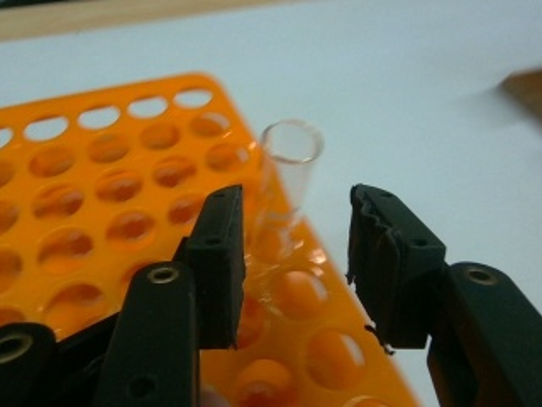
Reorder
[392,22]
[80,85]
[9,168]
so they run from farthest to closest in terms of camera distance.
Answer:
1. [392,22]
2. [80,85]
3. [9,168]

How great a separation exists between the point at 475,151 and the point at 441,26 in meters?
0.176

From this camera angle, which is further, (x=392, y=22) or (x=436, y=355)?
(x=392, y=22)

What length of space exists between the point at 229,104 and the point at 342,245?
9.3 cm

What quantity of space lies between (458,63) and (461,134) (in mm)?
97

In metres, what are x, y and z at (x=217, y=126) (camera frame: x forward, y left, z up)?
(0.173, 0.025, 0.036)

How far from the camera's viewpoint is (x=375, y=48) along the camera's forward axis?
12.62 inches

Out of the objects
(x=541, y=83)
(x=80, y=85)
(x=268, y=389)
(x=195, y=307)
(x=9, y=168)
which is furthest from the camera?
(x=541, y=83)

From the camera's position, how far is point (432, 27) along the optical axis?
1.164 feet

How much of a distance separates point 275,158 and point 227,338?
1.69 inches

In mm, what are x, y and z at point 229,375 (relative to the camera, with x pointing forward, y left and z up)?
(106, 12, -50)

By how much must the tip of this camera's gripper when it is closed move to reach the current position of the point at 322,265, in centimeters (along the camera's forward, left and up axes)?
(1.8, -1.0, -1.5)

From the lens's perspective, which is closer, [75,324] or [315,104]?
[75,324]

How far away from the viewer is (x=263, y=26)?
1.065ft

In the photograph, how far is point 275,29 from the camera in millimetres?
323

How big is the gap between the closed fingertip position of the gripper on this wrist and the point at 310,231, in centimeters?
2.7

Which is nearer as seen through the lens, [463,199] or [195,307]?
[195,307]

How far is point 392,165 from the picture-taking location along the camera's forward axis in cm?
23.4

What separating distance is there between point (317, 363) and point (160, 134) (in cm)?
11.7

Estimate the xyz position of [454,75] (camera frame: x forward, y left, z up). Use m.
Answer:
(0.307, -0.153, 0.106)

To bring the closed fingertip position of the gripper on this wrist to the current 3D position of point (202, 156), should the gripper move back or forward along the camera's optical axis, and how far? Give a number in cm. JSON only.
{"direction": "forward", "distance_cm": 4.4}

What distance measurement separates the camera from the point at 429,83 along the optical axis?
29.5cm

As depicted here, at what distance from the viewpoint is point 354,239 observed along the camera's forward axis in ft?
0.327

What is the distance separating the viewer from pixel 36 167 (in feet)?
0.486

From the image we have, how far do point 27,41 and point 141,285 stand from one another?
0.300 m

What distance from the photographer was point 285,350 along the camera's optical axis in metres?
0.112

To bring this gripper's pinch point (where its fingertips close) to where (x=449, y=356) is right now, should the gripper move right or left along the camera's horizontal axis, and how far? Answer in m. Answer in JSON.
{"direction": "right", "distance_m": 0.026}
